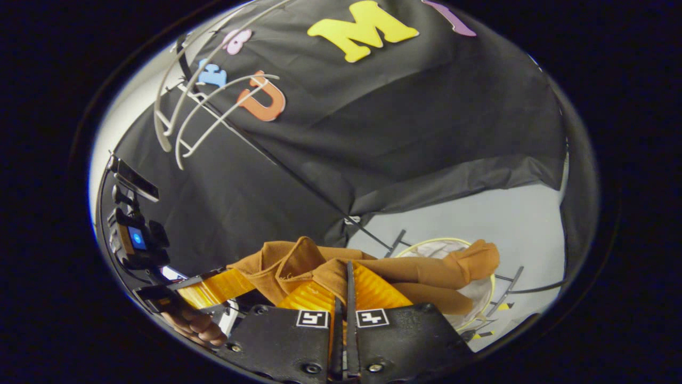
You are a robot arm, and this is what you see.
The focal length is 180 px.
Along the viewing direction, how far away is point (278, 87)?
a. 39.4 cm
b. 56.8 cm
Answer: b
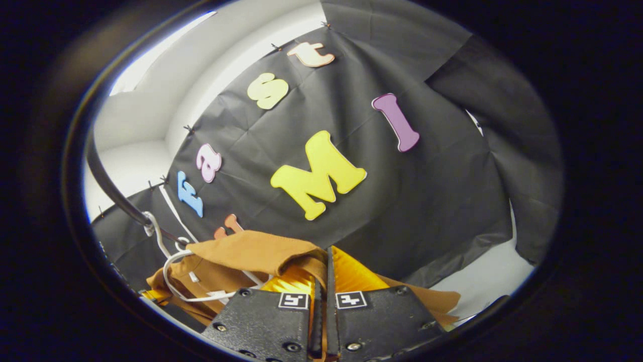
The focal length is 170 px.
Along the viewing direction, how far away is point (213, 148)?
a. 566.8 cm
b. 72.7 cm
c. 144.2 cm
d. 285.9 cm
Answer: b
